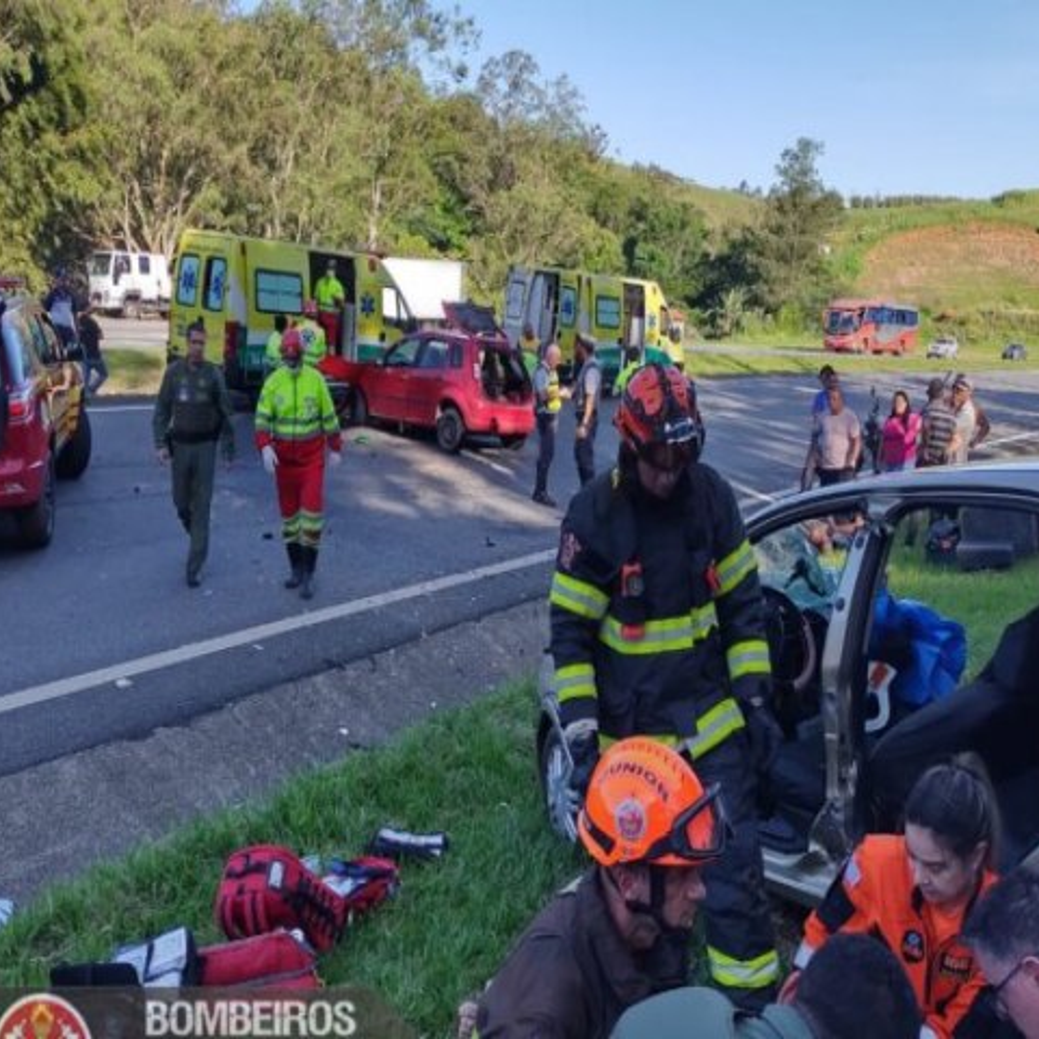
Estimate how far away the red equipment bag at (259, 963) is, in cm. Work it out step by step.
Edges: (197, 960), (316, 960)
Physical size ≈ 35.4 cm
Size in pixels = 316 − 197 = 119 px
Focal length ≈ 1200 px
Depth = focal length × physical size / size in pixels = 1200 × 35.4 / 119 = 357.0 cm
